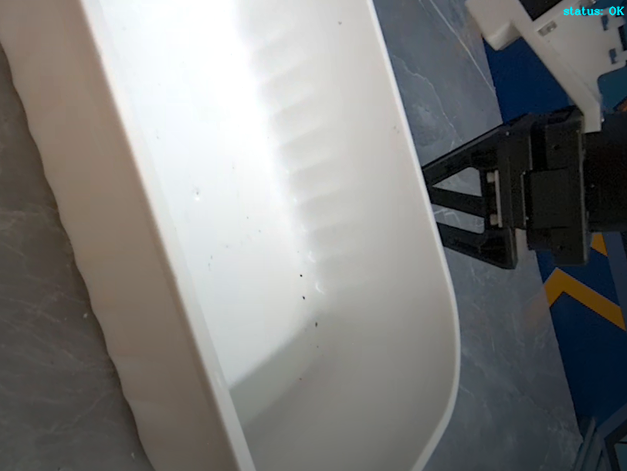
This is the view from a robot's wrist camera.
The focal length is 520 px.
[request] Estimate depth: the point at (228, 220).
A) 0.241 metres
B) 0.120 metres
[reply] A
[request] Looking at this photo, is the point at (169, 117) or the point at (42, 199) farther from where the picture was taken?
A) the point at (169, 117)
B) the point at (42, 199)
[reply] A
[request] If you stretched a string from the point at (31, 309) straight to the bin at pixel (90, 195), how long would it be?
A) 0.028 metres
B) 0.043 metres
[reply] B
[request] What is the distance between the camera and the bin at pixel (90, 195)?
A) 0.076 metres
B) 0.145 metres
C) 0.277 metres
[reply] B
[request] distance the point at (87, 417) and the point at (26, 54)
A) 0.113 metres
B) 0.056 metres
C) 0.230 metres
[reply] A
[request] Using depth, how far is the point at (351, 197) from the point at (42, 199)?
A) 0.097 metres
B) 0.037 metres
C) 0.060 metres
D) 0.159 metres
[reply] D
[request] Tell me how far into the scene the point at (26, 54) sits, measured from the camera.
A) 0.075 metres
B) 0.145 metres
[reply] B
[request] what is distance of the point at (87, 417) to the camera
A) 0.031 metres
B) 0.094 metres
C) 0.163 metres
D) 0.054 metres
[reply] C
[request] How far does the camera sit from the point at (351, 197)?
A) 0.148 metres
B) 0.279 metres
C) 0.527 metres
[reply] B
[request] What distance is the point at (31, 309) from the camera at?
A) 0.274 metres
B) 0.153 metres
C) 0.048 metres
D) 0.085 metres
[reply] B
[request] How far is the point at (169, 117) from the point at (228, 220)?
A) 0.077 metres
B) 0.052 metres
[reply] B
